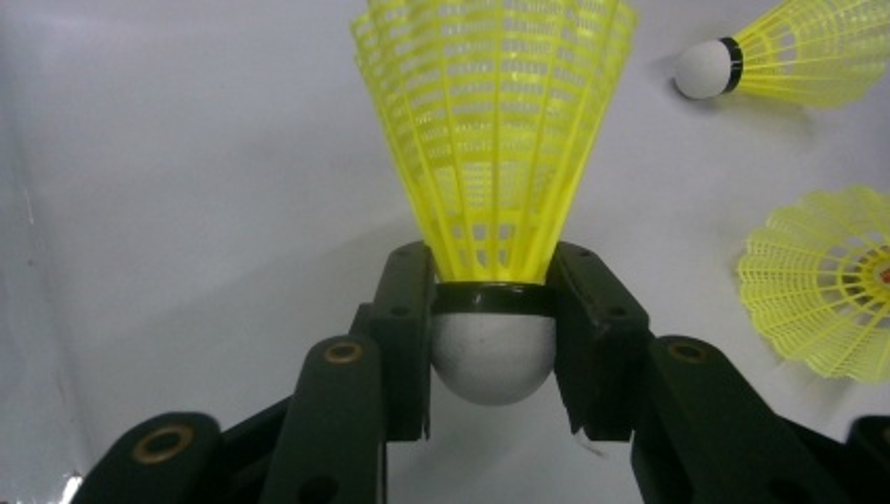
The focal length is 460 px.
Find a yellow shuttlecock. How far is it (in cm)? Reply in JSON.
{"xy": [813, 267], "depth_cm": 18.1}
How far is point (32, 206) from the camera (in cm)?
14.1
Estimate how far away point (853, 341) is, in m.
0.169
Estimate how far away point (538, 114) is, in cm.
7.4
